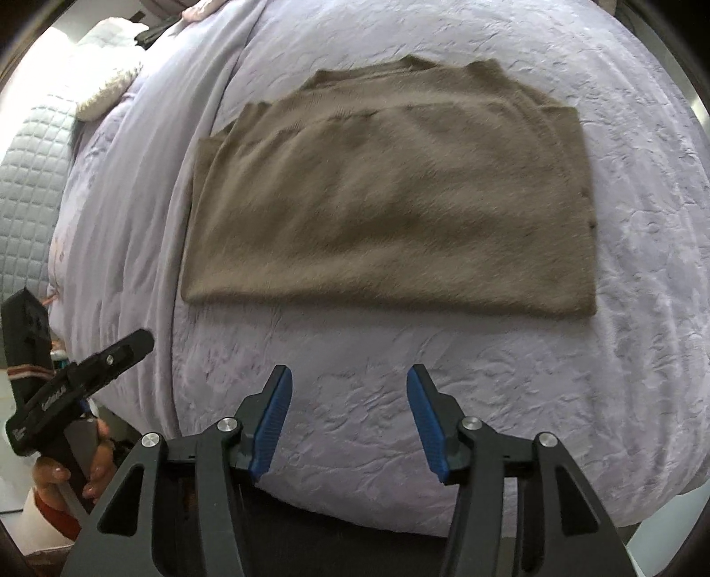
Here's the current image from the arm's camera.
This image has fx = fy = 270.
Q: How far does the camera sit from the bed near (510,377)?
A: around 6.8 inches
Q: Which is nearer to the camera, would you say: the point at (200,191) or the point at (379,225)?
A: the point at (379,225)
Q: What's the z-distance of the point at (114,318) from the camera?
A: around 12.0 inches
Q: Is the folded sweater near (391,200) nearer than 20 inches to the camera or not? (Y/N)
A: Y
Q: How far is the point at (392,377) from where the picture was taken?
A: around 7.5 inches
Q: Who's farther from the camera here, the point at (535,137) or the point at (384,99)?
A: the point at (384,99)
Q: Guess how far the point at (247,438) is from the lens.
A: around 2.8 inches
